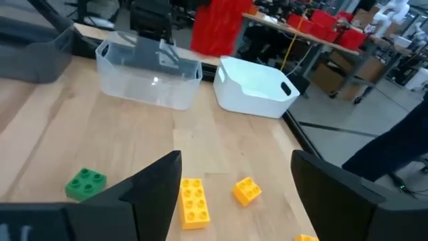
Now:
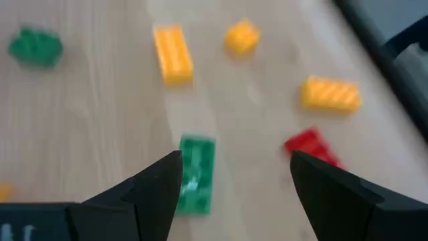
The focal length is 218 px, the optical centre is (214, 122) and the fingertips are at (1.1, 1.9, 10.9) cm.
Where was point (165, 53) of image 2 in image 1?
[187, 204]
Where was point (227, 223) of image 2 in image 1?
out of view
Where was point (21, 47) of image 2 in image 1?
[76, 183]
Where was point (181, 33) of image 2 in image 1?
[202, 186]
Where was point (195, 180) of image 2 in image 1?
out of view
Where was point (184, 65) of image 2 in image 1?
[203, 216]
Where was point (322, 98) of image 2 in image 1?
out of view
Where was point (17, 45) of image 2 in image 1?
[75, 182]
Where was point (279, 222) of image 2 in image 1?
out of view
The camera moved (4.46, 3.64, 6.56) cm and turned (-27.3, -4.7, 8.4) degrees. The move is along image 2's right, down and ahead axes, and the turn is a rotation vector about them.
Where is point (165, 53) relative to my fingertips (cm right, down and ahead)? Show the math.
Same point in image 1: (187, 204)
Lens distortion: small
Corrected for the turn = (187, 204) rotated by (27.3, 4.7, -8.4) degrees = (210, 98)
Disparity in x = 210 - 165 = 45 px
Pixels from centre = 210 - 214 = -4 px
Depth = (focal length · move right - pixels from centre · move ahead) / disparity = (218 · 4.46 - (-4) · 6.56) / 45 = (972.28 - (-26.24)) / 45 = 998.52 / 45 = 22.2 cm
Right of the camera = (x - centre x) · depth / focal length = (165 - 214) · 22.2 / 218 = -5.0 cm
Down from the camera = (y - centre y) · depth / focal length = (53 - 122) · 22.2 / 218 = -7.0 cm
From the fingertips = (right, down, depth) - fingertips = (-5.0, -7.0, 22.2) - (1.1, 1.9, 10.9) = (-6.1, -8.9, 11.3) cm
Would closing now pinch that exact spot? no
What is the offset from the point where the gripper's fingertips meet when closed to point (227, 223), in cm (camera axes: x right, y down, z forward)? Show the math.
Same point in image 1: out of view, so can't triangulate
Depth ≈ 17.6 cm
Right of the camera ≈ 1.0 cm
Down from the camera ≈ 8.3 cm
From the fingertips = (right, down, depth) - fingertips = (1.0, 8.3, 17.6) - (1.1, 1.9, 10.9) = (-0.1, 6.4, 6.7) cm
Would closing now pinch that exact spot? no
